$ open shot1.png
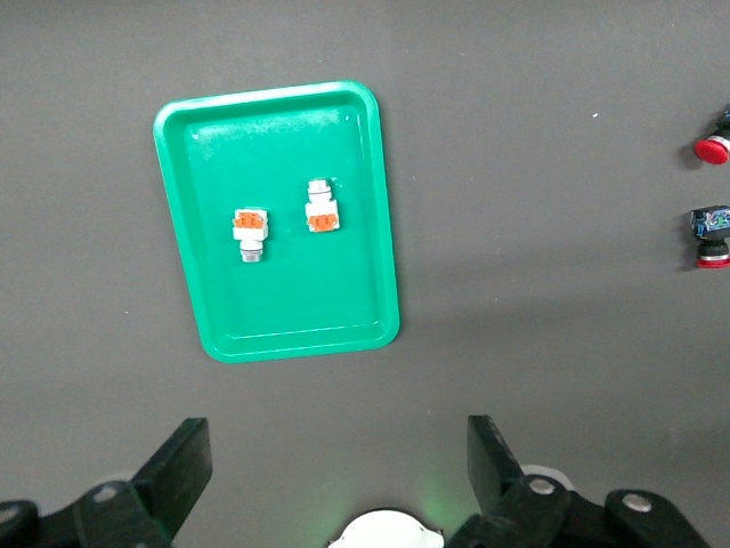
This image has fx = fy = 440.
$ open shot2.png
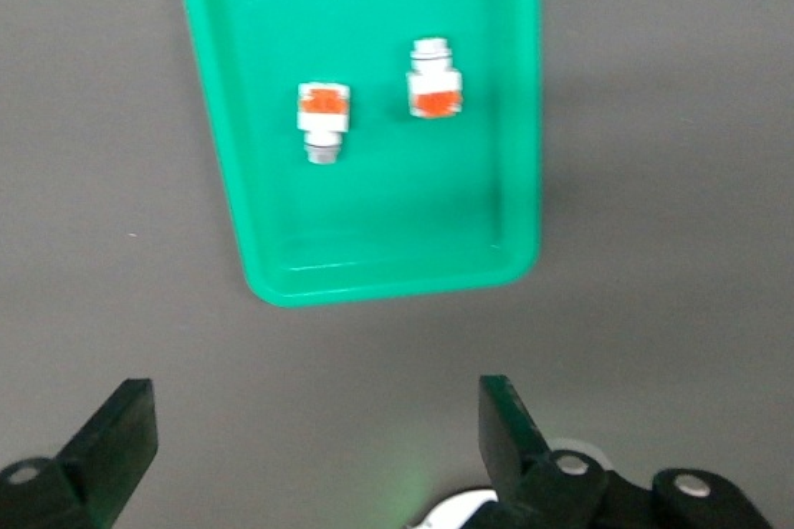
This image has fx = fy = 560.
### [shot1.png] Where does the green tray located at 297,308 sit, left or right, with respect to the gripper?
left

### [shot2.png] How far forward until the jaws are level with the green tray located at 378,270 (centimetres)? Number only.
35.5

